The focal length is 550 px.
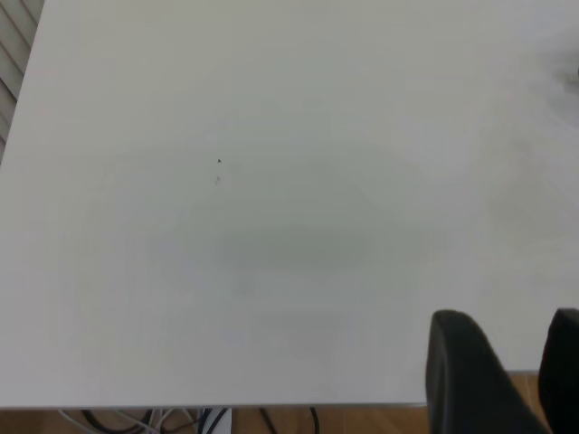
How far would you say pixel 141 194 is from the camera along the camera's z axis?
537mm

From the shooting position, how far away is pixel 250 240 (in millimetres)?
513

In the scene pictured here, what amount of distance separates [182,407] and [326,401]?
0.117 meters

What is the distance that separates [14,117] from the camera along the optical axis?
57.9 centimetres

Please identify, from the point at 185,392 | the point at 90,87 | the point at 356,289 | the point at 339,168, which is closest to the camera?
the point at 185,392

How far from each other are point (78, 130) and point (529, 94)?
46.5 cm

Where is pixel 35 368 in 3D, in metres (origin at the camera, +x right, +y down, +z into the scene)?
(-0.217, 0.121, 0.468)

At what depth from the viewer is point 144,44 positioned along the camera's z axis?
61.9 cm

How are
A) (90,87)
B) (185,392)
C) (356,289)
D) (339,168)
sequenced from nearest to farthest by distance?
1. (185,392)
2. (356,289)
3. (339,168)
4. (90,87)

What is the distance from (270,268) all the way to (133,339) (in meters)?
0.131

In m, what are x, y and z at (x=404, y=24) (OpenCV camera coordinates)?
(0.122, -0.222, 0.623)

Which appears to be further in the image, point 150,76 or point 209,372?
point 150,76

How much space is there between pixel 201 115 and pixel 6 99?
0.214 m

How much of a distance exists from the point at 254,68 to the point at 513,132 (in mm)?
276

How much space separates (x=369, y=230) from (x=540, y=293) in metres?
0.156

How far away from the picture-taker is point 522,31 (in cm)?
61.5

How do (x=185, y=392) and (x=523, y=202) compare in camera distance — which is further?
(x=523, y=202)

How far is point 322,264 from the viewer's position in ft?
1.645

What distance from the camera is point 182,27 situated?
2.063ft

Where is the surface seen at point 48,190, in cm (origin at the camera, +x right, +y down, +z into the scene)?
(-23.9, -3.2, 54.1)

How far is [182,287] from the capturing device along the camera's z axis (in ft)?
1.626

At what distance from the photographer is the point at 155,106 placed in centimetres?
58.2

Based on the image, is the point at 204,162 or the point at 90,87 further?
the point at 90,87
